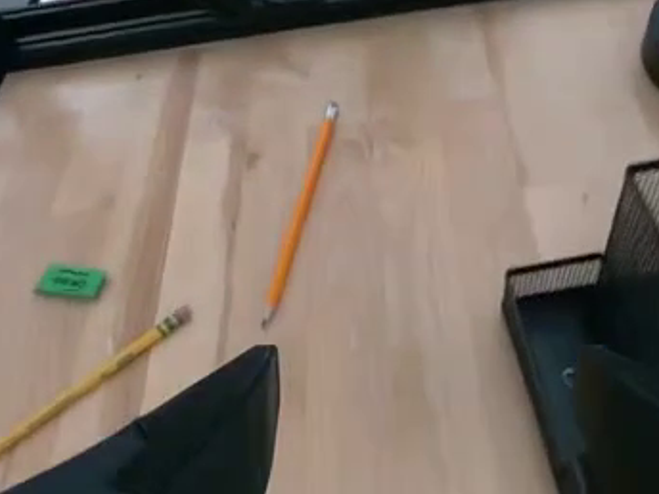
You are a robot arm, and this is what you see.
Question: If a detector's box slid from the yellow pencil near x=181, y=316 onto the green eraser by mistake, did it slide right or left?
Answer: left

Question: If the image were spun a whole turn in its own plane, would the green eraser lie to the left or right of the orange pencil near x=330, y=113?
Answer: left

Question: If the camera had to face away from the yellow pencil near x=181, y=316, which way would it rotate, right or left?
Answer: right

